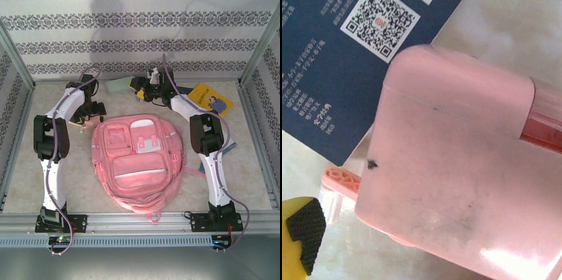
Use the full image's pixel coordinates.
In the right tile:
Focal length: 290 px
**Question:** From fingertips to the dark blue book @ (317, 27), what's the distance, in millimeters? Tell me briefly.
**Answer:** Around 95 mm, I'd say.

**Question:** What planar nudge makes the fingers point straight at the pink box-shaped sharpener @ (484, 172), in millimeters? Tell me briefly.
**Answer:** About 7 mm to the right and 18 mm up.

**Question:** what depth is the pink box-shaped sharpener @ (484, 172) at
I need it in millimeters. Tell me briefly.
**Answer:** Looks like 85 mm.

